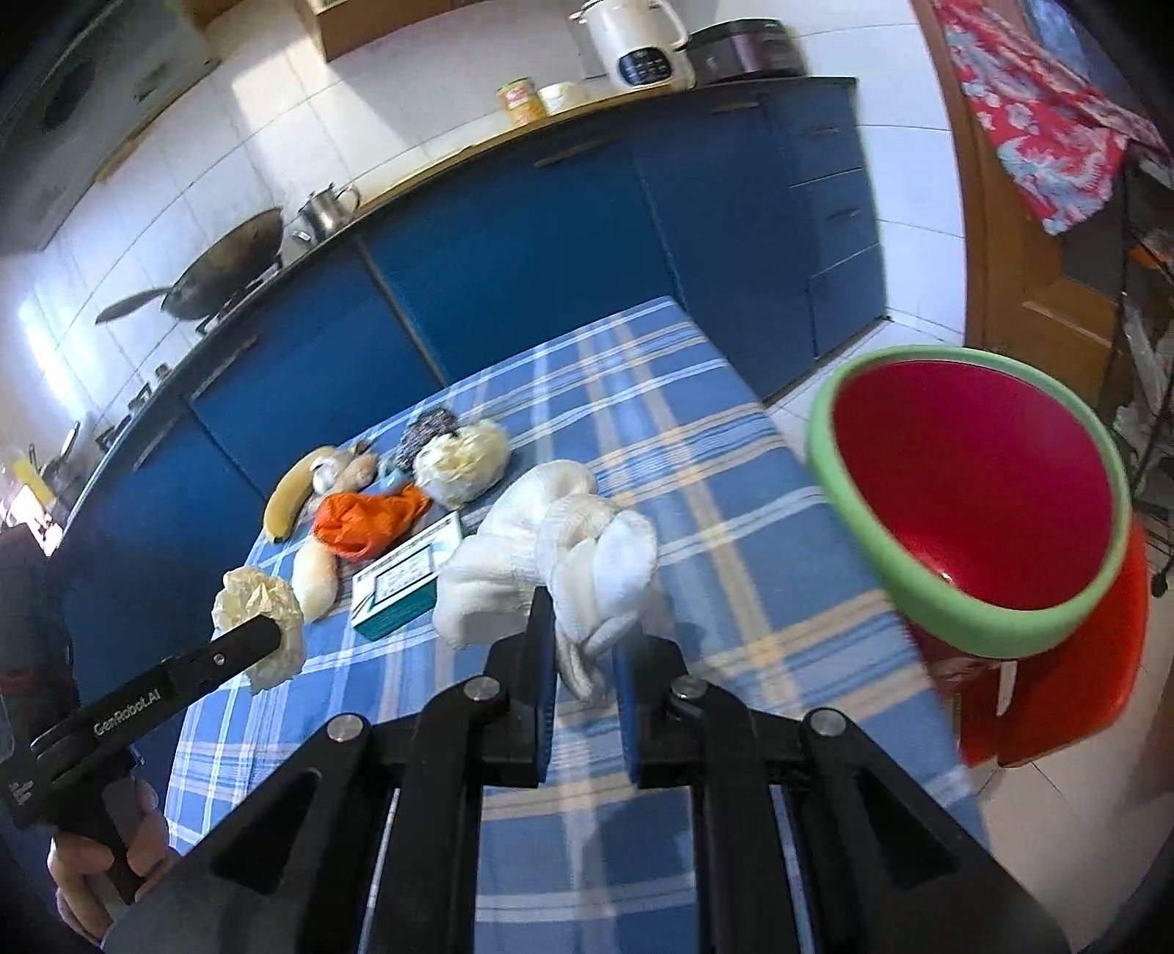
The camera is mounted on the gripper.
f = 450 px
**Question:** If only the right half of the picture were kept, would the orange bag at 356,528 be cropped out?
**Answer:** yes

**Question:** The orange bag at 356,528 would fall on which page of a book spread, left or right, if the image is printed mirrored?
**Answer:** right

